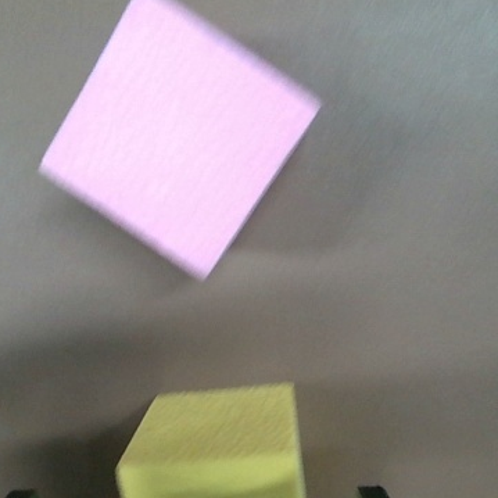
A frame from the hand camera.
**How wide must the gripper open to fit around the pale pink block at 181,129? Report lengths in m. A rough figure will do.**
0.06 m

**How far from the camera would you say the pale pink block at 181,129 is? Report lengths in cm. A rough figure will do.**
15 cm

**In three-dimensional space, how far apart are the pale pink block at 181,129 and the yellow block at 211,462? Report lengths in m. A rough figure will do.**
0.10 m

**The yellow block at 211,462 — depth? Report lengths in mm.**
164 mm

